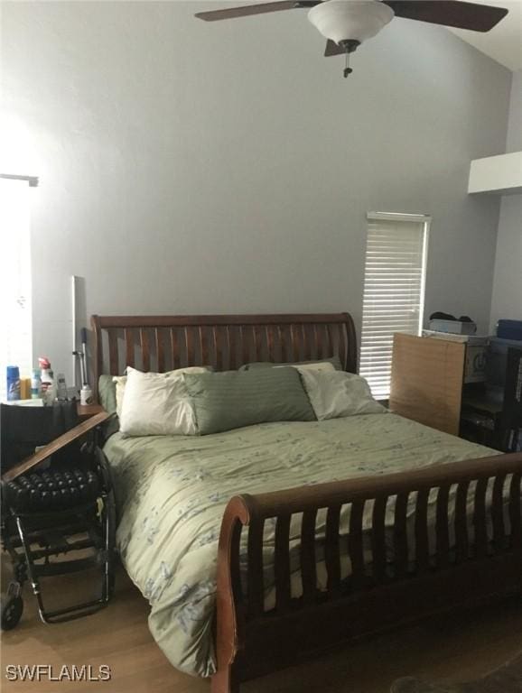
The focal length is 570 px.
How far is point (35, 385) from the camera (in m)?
3.014
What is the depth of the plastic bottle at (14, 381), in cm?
294.1
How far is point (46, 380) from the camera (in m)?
3.008
